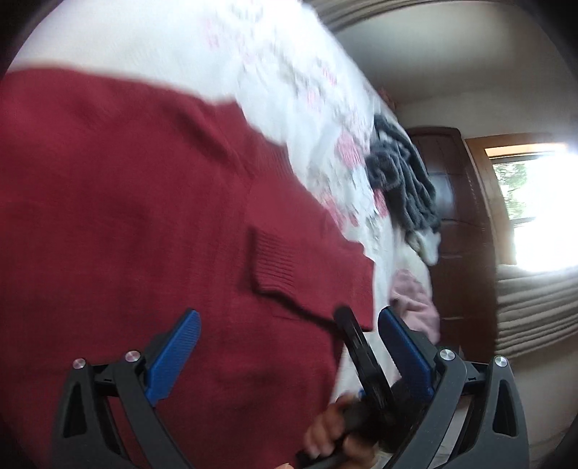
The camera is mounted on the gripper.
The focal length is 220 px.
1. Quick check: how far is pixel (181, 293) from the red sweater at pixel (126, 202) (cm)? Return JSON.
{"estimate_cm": 8.8}
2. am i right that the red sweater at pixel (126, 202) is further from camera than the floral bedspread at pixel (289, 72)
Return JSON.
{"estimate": false}
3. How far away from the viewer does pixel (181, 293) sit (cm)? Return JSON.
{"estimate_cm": 16.6}
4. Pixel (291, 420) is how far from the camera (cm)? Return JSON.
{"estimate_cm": 24.1}
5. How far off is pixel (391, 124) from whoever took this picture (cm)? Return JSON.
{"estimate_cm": 83.8}
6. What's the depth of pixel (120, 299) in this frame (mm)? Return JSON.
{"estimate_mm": 123}
